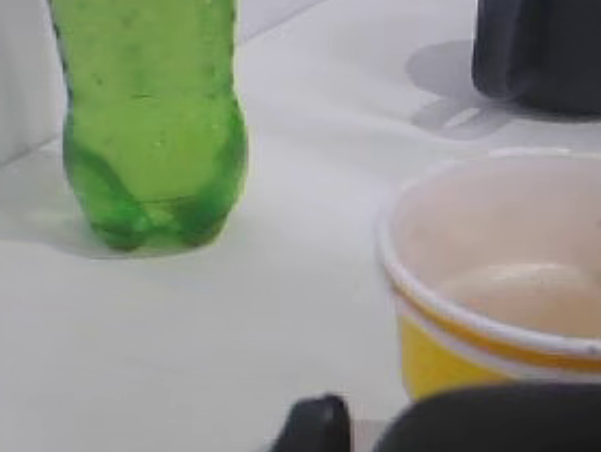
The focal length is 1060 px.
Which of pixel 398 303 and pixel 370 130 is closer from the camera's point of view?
pixel 398 303

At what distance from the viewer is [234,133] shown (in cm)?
35.1

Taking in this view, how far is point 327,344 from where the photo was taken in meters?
0.305

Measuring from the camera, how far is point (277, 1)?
21.57 inches

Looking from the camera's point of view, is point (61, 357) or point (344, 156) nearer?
point (61, 357)

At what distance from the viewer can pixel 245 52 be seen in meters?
0.512

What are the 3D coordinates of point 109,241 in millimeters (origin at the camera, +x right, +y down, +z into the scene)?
(-62, 5, 351)

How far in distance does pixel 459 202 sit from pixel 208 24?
129 millimetres

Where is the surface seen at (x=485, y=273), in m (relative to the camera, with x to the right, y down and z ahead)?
(0.040, 0.010, 0.231)

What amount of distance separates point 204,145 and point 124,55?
0.131 ft

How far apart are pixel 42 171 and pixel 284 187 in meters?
0.092

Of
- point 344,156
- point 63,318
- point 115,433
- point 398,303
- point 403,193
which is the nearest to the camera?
point 398,303

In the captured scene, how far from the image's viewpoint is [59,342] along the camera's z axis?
308 mm

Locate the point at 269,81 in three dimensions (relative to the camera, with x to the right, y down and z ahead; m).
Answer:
(-0.014, -0.066, 0.481)

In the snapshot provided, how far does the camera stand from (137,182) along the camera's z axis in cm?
33.9

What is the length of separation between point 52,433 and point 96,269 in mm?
78

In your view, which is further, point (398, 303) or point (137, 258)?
point (137, 258)

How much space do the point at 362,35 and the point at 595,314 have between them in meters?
0.336

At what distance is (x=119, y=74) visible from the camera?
0.323m

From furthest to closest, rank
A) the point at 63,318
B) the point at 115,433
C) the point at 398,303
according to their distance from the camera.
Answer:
the point at 63,318 → the point at 115,433 → the point at 398,303

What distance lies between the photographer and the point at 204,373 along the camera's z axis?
294mm

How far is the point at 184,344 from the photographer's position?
0.306 m

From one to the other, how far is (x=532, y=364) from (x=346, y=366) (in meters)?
0.123
